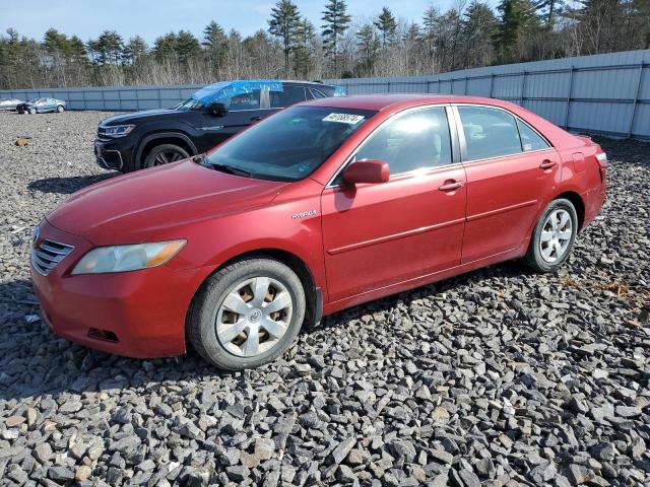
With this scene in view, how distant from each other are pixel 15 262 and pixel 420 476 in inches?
175

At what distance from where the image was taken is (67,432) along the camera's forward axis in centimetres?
264

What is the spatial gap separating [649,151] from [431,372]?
10862mm

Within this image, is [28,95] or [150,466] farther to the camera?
[28,95]

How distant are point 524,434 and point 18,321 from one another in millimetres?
3514

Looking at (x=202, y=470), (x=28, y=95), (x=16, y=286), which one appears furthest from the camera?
(x=28, y=95)

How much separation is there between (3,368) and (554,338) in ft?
11.9

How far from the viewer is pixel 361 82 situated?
3183cm

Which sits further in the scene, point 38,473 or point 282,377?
point 282,377

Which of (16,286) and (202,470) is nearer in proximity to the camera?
(202,470)

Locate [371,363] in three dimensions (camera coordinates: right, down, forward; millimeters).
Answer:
(294, 766, 3268)

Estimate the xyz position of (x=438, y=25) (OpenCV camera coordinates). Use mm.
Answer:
(12130, -23336, 54969)

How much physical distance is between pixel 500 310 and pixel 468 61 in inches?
2037

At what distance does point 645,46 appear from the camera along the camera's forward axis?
30.2m

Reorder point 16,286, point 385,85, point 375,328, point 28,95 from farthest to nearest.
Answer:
1. point 28,95
2. point 385,85
3. point 16,286
4. point 375,328

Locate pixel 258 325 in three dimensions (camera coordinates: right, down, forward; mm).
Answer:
(-403, 496, 3111)

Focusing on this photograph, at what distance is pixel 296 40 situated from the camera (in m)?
62.9

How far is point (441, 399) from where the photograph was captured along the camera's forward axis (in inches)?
115

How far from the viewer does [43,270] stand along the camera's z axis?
2.99 meters

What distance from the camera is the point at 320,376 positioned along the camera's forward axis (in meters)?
3.12

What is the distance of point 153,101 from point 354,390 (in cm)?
3973

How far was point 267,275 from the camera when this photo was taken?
121 inches

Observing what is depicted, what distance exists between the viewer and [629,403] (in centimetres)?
287
